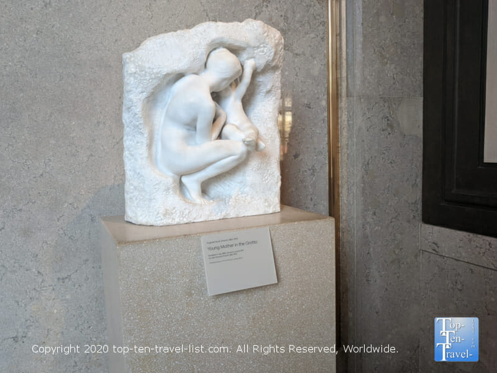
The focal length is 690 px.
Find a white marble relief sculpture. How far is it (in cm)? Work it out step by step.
Pixel: (203, 124)
Endpoints: (181, 222), (223, 23)
Size in the image = sqrt((223 - 181)^2 + (222 - 23)^2) = 203 px
Actual size: about 54.0 cm
Distance from the camera = focal length * actual size / size in the image = 690 * 54.0 / 203 = 183.5 cm
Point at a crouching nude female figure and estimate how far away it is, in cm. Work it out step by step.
Pixel: (199, 127)
Endpoints: (186, 196), (214, 50)
Size in the image = sqrt((214 - 186)^2 + (196 - 50)^2) = 149 px
Actual size: about 38.8 cm
Distance from the camera = focal length * actual size / size in the image = 690 * 38.8 / 149 = 179.7 cm
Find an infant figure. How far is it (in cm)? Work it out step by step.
Pixel: (238, 113)
Endpoints: (245, 62), (249, 149)
Size in the image = sqrt((249 - 245)^2 + (149 - 62)^2) = 87 px
Actual size: about 23.8 cm
Distance from the camera = focal length * actual size / size in the image = 690 * 23.8 / 87 = 188.8 cm
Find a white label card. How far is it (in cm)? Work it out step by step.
Pixel: (238, 260)
Endpoints: (205, 267), (272, 253)
Size in the image = sqrt((272 - 205)^2 + (267 - 253)^2) = 68 px
Actual size: about 17.0 cm
Distance from the camera = focal length * actual size / size in the image = 690 * 17.0 / 68 = 172.5 cm
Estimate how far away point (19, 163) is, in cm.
198.1
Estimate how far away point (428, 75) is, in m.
2.308
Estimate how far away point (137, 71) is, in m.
1.746
